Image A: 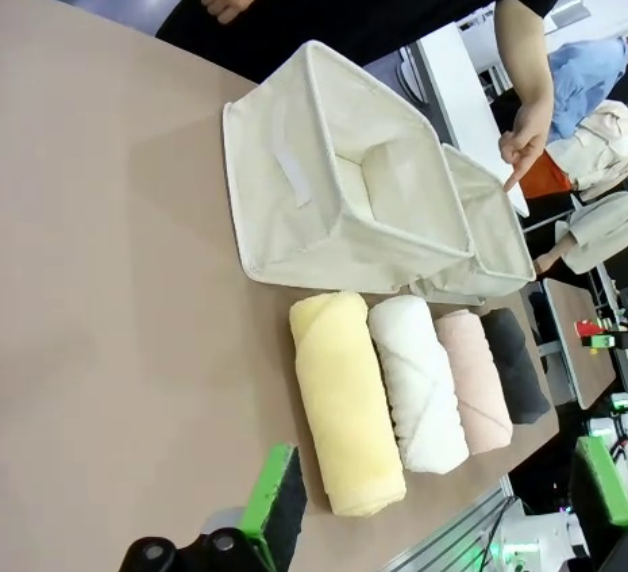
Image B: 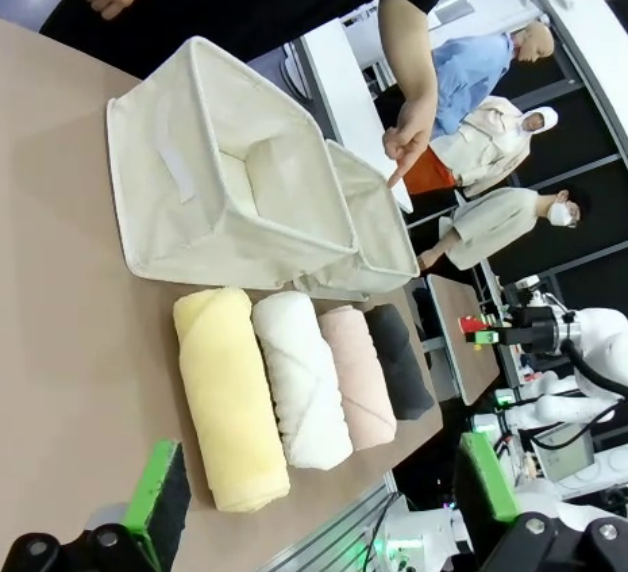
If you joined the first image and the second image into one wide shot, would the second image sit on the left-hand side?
no
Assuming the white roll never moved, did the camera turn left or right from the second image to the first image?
left
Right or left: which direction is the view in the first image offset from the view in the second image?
left
